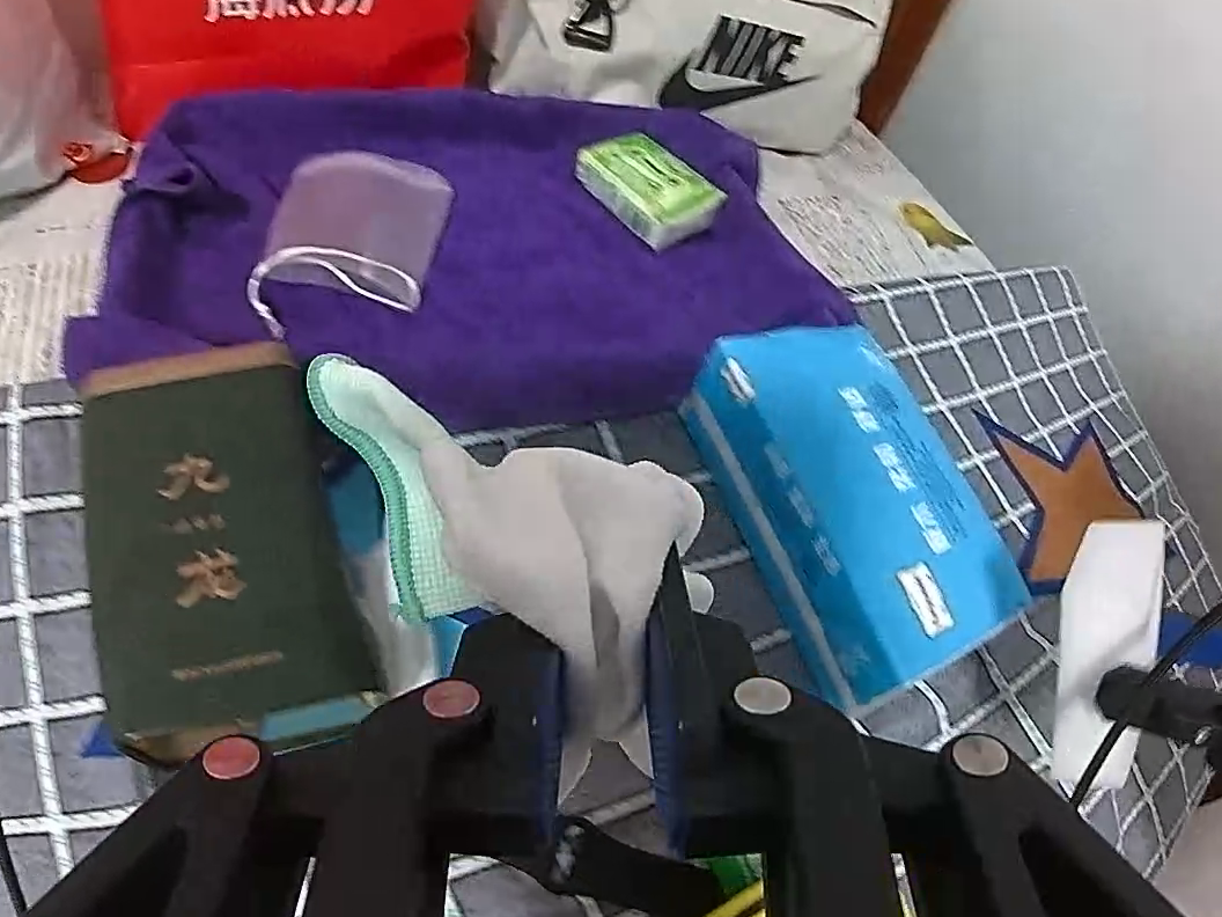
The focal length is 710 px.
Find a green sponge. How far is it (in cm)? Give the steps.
Location: (653, 186)
Endpoints: (593, 145), (702, 231)
Span in the image = sqrt((702 - 593)^2 + (231 - 145)^2) = 139 px
Real span ≈ 8.2 cm
Distance = focal length * real span / span in the image = 710 * 8.2 / 139 = 41.9 cm
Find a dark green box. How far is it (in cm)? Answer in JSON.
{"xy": [207, 537], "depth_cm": 17.1}
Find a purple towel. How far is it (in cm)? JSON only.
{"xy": [497, 271], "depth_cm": 34.9}
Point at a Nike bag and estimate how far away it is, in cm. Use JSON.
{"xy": [705, 28], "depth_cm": 42.2}
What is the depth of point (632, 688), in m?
0.10
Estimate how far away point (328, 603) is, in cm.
17.3
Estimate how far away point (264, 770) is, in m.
0.07
